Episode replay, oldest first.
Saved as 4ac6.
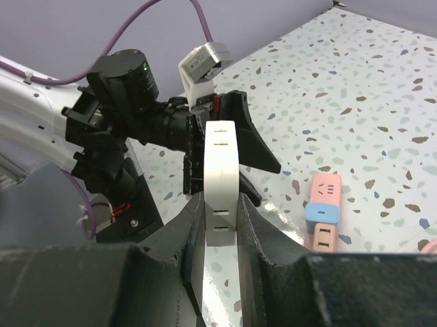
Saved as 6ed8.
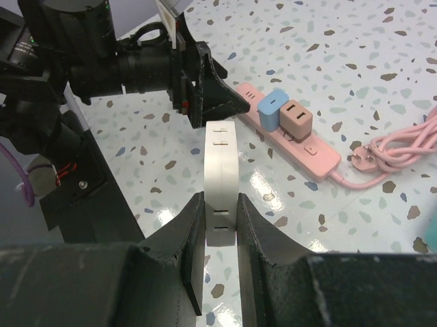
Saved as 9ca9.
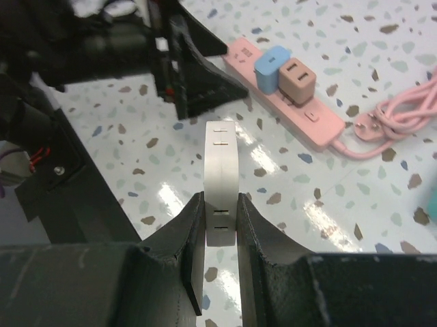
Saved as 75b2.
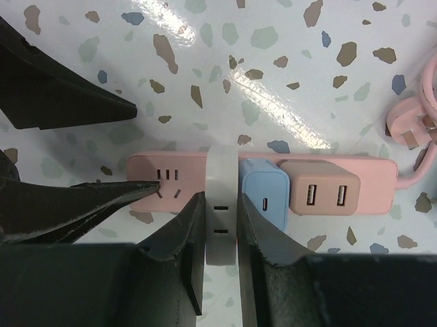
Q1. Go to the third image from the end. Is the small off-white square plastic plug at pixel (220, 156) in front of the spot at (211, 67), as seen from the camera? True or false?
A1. true

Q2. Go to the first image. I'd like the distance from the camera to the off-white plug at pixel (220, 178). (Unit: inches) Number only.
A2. 4.9

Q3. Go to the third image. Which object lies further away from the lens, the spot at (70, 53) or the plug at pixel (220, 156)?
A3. spot at (70, 53)

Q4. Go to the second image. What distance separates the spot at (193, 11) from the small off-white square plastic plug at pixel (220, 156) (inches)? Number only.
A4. 23.4

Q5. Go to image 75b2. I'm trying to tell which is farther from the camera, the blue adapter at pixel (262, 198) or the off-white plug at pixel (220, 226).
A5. blue adapter

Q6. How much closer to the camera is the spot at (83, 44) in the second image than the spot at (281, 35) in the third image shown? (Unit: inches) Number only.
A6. 6.3

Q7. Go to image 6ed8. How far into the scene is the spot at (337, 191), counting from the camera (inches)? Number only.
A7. 14.2

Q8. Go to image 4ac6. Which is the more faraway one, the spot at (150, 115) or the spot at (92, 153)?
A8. spot at (92, 153)

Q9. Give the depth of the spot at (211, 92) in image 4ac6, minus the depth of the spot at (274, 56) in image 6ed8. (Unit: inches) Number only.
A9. -6.3

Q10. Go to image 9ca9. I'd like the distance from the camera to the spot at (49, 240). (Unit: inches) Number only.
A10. 14.9

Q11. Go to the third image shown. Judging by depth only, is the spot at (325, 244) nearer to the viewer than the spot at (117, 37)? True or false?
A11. false

